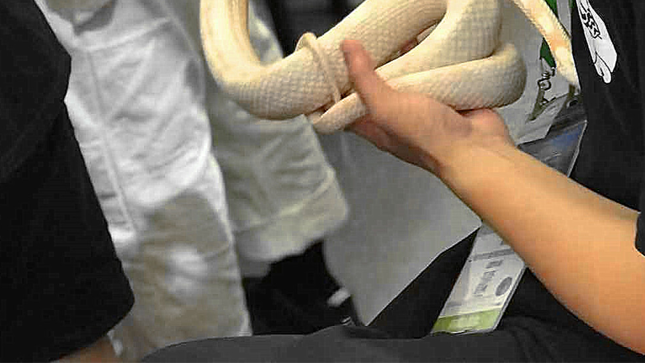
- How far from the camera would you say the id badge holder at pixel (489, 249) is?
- The camera is 1268 millimetres from the id badge holder at pixel (489, 249).
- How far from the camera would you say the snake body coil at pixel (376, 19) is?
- The camera is 1375 millimetres from the snake body coil at pixel (376, 19).
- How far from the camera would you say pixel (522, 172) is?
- The camera is 1182 millimetres from pixel (522, 172).
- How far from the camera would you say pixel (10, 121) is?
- The camera is 1285 millimetres from pixel (10, 121).
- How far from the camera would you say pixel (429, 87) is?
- The camera is 1266 millimetres from pixel (429, 87).
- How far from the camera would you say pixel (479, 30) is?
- The camera is 1324 millimetres from pixel (479, 30).
